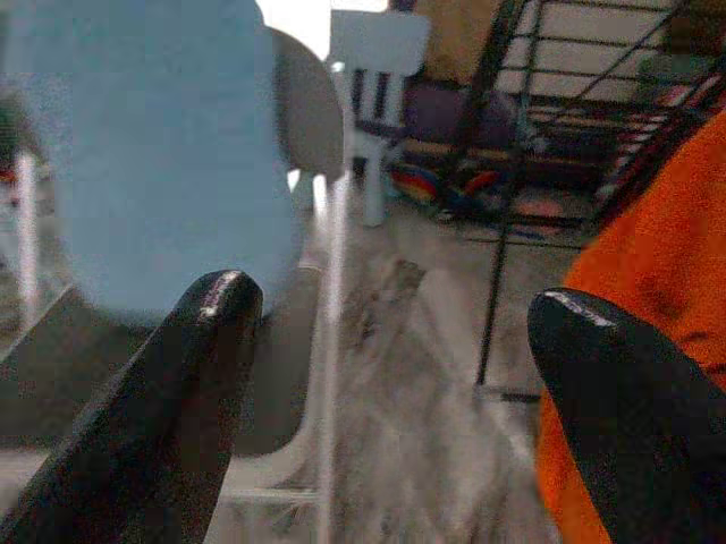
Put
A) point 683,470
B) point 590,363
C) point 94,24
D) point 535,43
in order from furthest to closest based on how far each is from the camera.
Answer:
point 535,43
point 94,24
point 590,363
point 683,470

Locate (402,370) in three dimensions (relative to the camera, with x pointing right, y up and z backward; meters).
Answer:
(0.085, -0.224, -1.039)

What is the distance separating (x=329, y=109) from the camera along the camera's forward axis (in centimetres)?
58.0

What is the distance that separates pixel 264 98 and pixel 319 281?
263mm

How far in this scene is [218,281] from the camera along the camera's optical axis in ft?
0.295

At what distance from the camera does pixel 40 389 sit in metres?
0.494

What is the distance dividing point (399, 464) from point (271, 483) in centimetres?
45.0

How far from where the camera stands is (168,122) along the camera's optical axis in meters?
0.513

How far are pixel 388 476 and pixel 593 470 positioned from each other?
2.751 feet

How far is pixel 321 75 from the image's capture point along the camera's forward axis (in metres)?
0.575

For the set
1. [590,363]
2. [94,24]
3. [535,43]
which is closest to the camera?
[590,363]

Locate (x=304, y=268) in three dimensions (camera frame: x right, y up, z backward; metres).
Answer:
(-0.092, 0.006, -0.704)

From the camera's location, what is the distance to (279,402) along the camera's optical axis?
508 millimetres

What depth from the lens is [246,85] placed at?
527mm

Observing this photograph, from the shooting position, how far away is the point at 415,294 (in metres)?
1.247

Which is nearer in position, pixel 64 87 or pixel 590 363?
pixel 590 363

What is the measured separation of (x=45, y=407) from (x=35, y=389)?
31 millimetres

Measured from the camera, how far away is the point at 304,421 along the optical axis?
49.5 cm

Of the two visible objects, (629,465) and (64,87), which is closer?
(629,465)

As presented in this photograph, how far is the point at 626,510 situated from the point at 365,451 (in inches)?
34.19

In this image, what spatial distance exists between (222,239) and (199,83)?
177 millimetres

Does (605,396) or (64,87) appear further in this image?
(64,87)

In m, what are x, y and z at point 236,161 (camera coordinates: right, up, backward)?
(-0.149, 0.128, -0.531)
